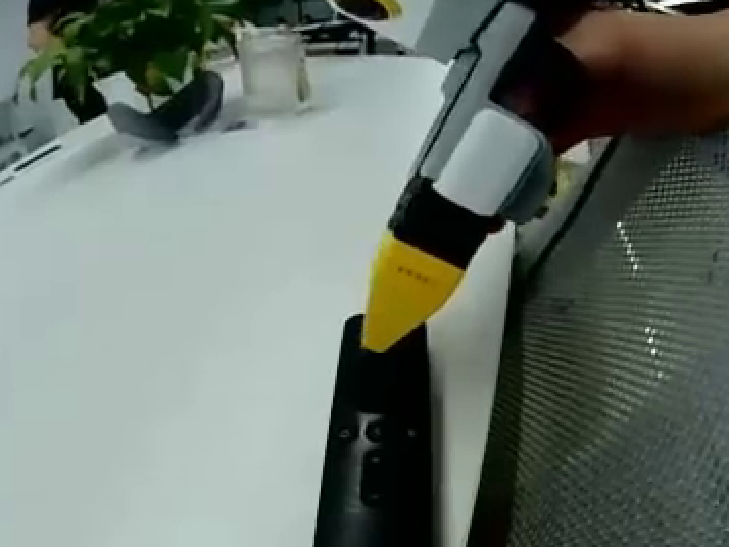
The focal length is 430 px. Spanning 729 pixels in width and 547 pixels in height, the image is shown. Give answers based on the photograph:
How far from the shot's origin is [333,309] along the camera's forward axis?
0.737ft

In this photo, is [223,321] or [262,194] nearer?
[223,321]

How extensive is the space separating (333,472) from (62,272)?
29.6 cm

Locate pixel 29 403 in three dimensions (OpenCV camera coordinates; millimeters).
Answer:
(-186, 56, 178)

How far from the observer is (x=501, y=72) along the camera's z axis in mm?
114

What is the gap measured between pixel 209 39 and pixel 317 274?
0.557 meters

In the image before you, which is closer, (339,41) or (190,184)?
(190,184)

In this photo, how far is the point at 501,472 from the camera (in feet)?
0.494

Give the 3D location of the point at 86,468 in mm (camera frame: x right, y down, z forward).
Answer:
(-123, 76, 146)

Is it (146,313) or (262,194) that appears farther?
(262,194)

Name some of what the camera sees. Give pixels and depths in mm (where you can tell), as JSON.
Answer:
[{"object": "white bench", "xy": [90, 413], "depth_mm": 172}, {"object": "clear glass", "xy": [282, 66]}, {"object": "small buttons", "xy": [370, 458], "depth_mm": 123}, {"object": "potted plant", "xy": [156, 29]}, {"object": "black remote control", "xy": [376, 507], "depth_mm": 109}]

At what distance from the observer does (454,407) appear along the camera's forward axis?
0.554ft

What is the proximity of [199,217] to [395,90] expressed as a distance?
53.7 cm

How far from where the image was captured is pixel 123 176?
1.524 feet

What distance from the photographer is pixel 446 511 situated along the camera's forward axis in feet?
0.426

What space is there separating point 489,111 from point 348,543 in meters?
0.129

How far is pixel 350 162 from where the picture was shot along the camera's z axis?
41.1 centimetres

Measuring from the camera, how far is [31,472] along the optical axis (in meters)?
0.142
